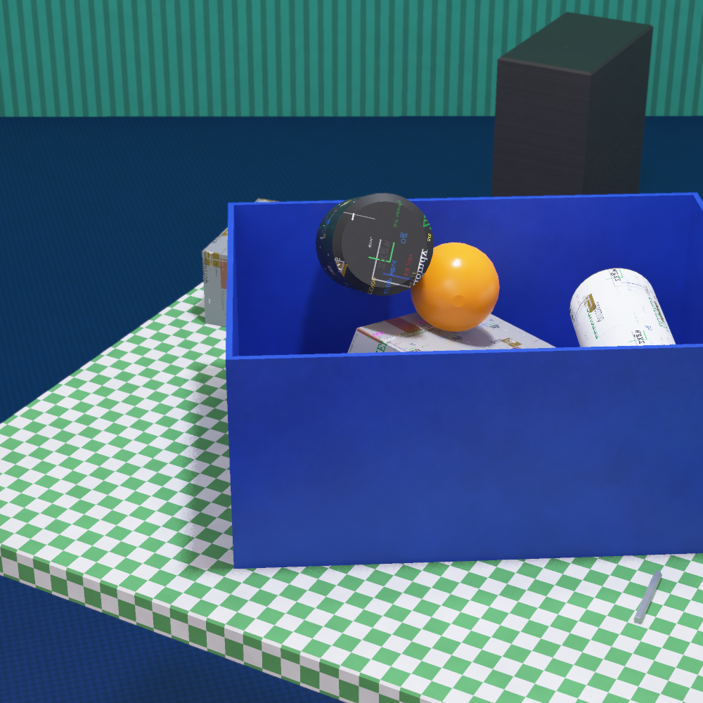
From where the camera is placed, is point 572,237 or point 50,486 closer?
point 50,486

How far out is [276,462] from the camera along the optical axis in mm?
1134

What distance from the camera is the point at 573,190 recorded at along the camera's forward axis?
2760 mm

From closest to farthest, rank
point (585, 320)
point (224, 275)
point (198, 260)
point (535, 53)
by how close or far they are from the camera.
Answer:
point (585, 320) < point (224, 275) < point (535, 53) < point (198, 260)

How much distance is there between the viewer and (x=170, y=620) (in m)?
1.143

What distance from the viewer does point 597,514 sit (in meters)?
1.171

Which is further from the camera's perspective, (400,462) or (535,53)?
(535,53)

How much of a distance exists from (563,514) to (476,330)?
18.1 centimetres

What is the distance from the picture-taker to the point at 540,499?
3.810 ft

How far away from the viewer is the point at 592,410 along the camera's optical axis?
1.129 meters

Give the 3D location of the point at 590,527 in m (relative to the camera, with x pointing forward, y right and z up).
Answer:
(1.175, 0.170, -0.125)

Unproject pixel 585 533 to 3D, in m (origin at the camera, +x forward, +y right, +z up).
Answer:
(1.177, 0.167, -0.130)

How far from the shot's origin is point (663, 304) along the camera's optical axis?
4.537ft

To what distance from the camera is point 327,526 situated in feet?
3.811

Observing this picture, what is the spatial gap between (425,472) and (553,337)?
0.291m

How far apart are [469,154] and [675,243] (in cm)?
261.3

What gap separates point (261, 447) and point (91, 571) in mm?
159

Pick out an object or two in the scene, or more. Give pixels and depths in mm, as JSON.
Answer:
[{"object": "jar", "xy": [375, 244], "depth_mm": 1168}]
